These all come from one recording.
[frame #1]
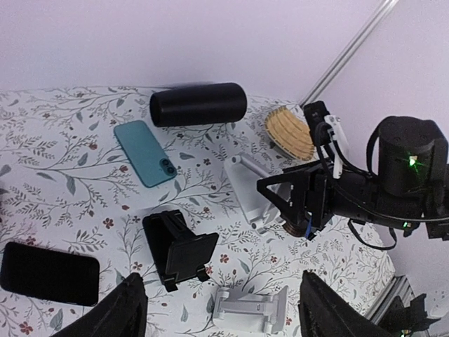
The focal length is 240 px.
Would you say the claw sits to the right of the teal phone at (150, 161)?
Yes.
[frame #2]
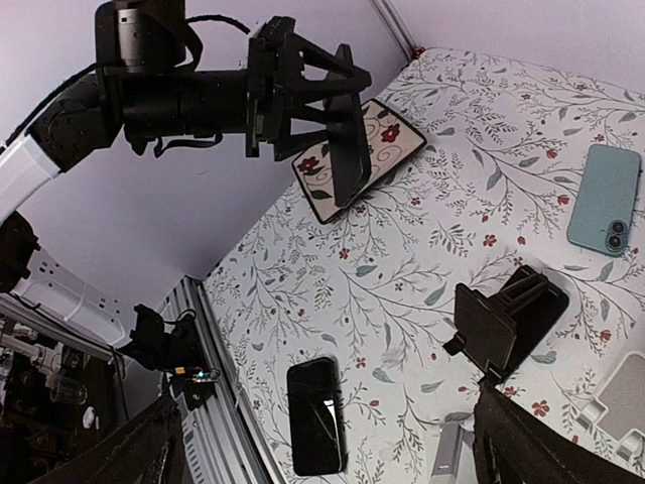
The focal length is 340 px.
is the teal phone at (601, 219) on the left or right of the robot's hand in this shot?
Right.
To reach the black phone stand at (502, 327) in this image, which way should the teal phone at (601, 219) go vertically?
Down.
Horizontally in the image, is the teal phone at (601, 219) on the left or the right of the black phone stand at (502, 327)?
Right.
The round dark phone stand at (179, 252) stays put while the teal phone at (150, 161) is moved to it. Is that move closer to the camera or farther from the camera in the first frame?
Closer.
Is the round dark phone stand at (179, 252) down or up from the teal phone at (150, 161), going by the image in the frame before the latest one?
Down.
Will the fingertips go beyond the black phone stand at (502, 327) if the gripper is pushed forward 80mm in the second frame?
No.
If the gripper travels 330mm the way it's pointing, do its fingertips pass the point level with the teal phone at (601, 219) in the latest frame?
Yes.
